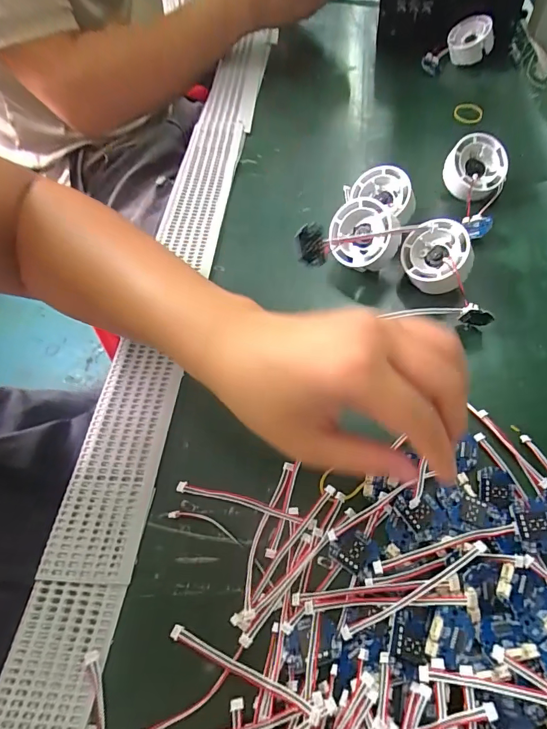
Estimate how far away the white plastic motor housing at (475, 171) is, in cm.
39.6
